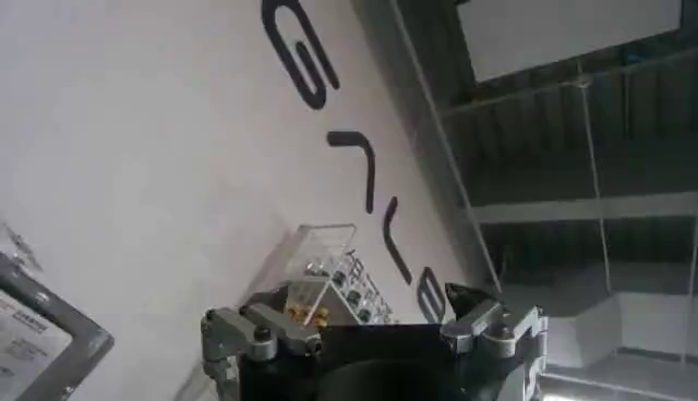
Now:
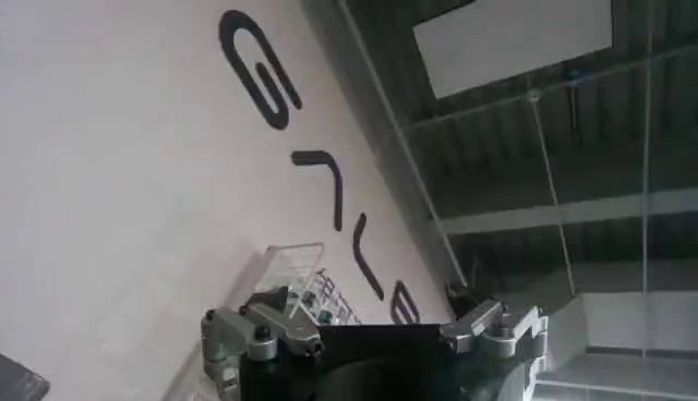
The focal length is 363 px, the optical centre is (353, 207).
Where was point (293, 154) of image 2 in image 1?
[329, 134]
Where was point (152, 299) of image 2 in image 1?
[191, 269]
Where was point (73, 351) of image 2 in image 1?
[121, 312]
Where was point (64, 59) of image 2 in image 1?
[118, 36]
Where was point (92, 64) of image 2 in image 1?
[142, 41]
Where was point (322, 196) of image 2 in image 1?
[355, 178]
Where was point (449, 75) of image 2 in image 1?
[493, 58]
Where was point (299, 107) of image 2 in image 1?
[336, 87]
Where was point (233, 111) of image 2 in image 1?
[273, 90]
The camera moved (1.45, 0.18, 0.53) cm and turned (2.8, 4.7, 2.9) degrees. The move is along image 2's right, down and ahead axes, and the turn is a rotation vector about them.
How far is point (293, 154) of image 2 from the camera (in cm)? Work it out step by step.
Same point in image 1: (329, 134)
Lens distortion: small
Without the rotation = (329, 134) rotated by (-2.8, -4.7, -2.9) degrees = (296, 154)
Shift in x = 296 - 293 = 3 px, too small to triangulate
Estimated depth ≈ 186.5 cm
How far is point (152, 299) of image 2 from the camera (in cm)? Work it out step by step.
Same point in image 1: (191, 269)
Lens distortion: small
Without the rotation = (191, 269) rotated by (-2.8, -4.7, -2.9) degrees = (156, 300)
Shift in x = 156 - 152 = 4 px, too small to triangulate
Estimated depth ≈ 113.8 cm
